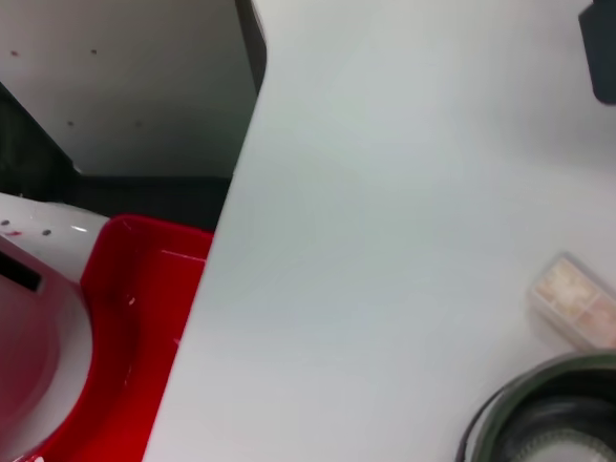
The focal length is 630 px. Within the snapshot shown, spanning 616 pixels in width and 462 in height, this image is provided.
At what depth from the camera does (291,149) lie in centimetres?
24.2

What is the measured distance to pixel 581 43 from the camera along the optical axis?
0.247m

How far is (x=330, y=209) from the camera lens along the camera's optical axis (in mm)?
232

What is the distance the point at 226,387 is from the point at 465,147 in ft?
0.398

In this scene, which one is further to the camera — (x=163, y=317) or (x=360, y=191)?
(x=163, y=317)

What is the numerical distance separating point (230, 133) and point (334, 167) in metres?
0.662

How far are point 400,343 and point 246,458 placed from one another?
62mm

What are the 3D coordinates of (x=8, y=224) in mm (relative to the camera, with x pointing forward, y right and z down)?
(783, -365, -8)

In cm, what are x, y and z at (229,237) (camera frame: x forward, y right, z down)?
(23.1, -2.9, 0.2)

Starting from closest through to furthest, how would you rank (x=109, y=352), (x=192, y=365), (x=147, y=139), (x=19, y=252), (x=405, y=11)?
(x=192, y=365)
(x=405, y=11)
(x=19, y=252)
(x=109, y=352)
(x=147, y=139)

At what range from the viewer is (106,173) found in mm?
1017

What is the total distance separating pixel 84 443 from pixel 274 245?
0.529 metres

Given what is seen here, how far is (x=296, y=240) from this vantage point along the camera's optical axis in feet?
0.749

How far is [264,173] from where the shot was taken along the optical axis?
239 millimetres

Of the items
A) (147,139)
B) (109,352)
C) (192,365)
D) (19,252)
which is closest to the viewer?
(192,365)

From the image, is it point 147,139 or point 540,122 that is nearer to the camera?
point 540,122

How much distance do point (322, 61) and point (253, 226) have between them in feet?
0.244

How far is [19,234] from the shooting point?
0.776 m

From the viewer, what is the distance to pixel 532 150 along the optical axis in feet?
0.764

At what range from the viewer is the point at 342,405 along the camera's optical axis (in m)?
0.207

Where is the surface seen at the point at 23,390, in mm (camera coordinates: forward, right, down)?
(598, -264, 148)

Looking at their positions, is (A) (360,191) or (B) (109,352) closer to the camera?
(A) (360,191)

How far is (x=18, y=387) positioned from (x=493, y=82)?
1.711ft
